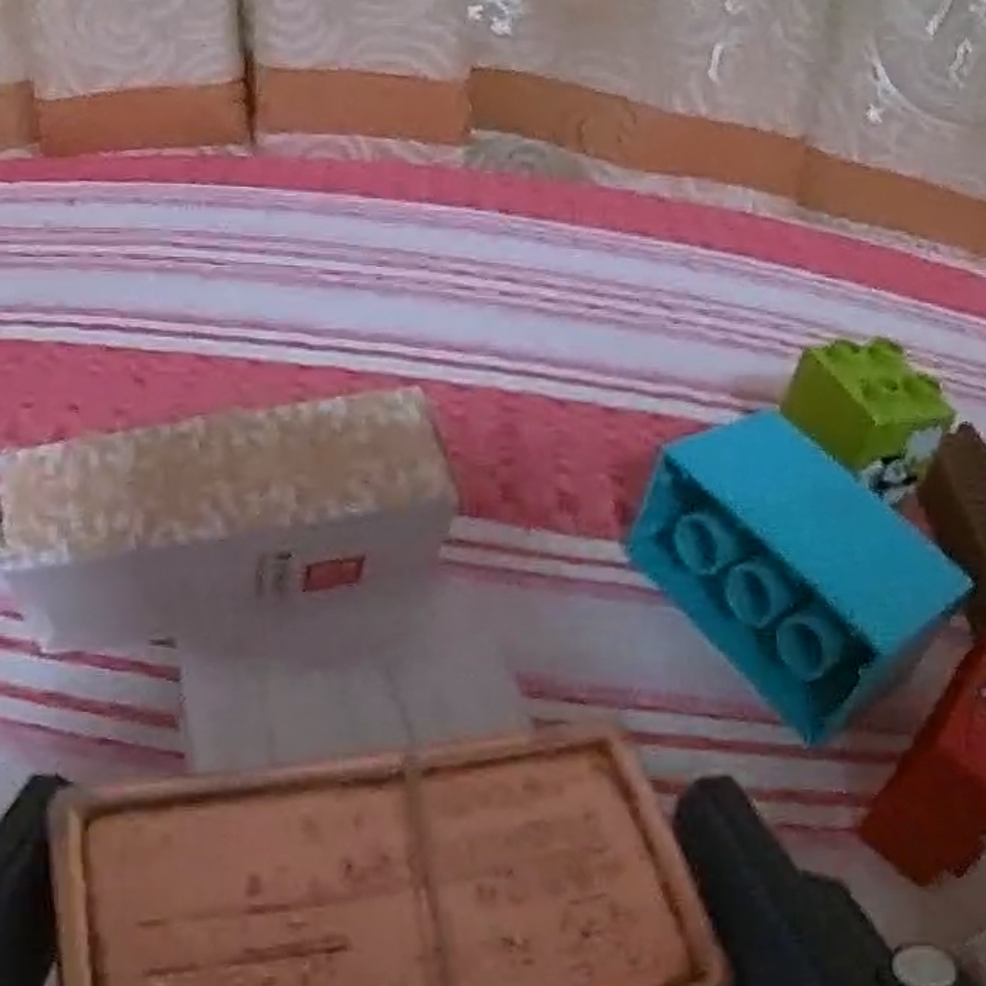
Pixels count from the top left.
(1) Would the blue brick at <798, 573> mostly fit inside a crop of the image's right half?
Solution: yes
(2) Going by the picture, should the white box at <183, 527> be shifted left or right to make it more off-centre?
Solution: left
